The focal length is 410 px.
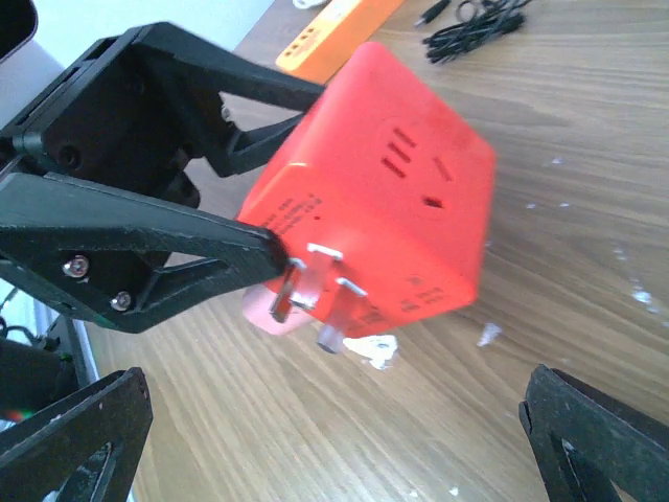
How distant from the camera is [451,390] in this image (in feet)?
0.60

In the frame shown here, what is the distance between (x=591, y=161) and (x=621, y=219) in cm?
3.6

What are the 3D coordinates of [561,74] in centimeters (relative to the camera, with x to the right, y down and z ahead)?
(13.1, -10.3, 23.5)

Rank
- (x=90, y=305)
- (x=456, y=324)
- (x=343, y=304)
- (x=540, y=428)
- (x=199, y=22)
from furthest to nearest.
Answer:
(x=199, y=22) > (x=456, y=324) > (x=90, y=305) > (x=343, y=304) > (x=540, y=428)

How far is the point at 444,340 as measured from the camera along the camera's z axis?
19.6 centimetres

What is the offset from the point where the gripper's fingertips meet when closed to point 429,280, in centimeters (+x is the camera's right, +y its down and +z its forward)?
(2.3, -2.6, 0.7)

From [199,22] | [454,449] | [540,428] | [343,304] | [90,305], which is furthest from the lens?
[199,22]

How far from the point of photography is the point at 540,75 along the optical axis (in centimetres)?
24.4

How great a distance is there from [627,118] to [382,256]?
0.18m

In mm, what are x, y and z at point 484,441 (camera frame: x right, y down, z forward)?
(60, 77, 165)

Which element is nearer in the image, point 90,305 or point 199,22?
point 90,305

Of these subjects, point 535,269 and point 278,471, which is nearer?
point 535,269

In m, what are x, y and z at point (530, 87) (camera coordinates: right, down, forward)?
(0.117, -0.099, 0.244)

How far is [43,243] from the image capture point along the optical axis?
113mm

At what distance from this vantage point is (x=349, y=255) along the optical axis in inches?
4.14

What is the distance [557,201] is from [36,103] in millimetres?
221

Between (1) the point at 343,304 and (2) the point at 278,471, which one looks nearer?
(1) the point at 343,304

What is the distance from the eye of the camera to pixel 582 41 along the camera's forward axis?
239mm

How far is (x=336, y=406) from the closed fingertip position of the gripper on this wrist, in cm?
12.5

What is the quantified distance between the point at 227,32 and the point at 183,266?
1.978 feet

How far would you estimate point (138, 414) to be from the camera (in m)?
0.09

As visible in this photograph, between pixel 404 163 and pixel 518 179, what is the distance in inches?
5.54

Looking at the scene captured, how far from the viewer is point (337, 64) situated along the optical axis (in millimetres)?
381

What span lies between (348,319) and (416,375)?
0.10 metres

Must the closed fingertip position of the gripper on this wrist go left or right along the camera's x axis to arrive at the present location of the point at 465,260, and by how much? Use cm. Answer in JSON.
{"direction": "right", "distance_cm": 3.2}

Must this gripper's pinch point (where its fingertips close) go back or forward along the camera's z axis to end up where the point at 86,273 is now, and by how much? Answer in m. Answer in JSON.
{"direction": "forward", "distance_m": 0.034}

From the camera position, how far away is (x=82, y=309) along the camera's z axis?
0.14m
